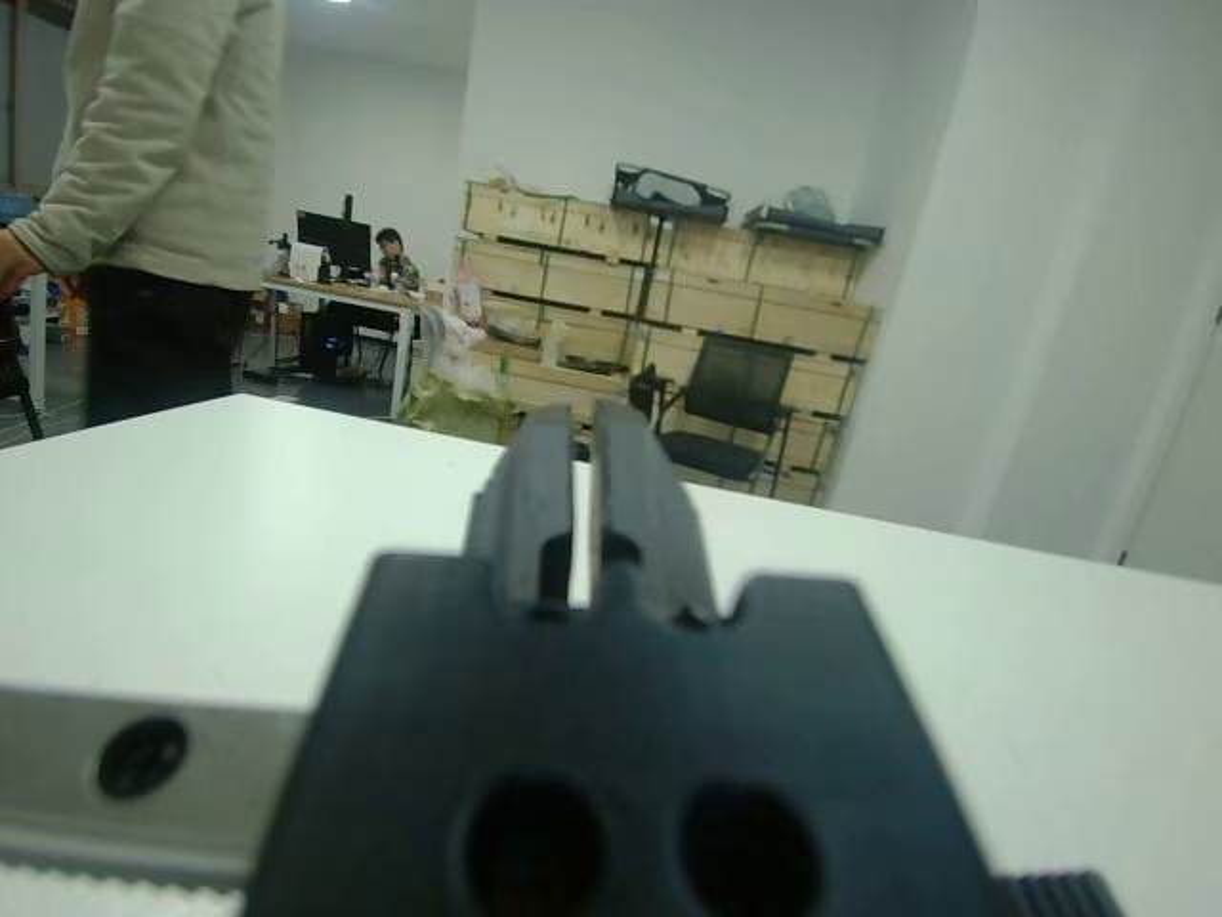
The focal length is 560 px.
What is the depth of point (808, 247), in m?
2.954
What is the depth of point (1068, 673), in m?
0.395
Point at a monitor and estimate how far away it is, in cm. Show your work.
Position in the image: (350, 239)
Edges: (298, 234), (369, 249)
Size in the image = sqrt((369 - 298)^2 + (249 - 234)^2) = 73 px
Physical size: about 48.0 cm
Distance from the camera = focal length * physical size / size in the image = 560 * 48.0 / 73 = 368.2 cm
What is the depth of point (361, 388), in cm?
370.5
